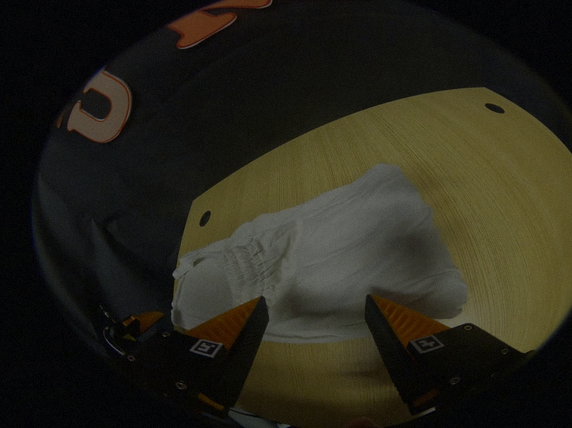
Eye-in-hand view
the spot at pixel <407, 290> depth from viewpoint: 14 centimeters
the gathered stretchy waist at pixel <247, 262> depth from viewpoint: 23 centimeters
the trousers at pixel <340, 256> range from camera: 20 centimeters
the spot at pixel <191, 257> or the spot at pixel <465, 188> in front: the spot at pixel <465, 188>
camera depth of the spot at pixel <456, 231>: 16 centimeters
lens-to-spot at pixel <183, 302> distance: 41 centimeters
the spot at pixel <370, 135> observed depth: 34 centimeters
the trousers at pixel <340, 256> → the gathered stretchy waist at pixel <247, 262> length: 11 centimeters
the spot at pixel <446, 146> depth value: 22 centimeters
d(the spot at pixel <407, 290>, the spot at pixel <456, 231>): 11 centimeters
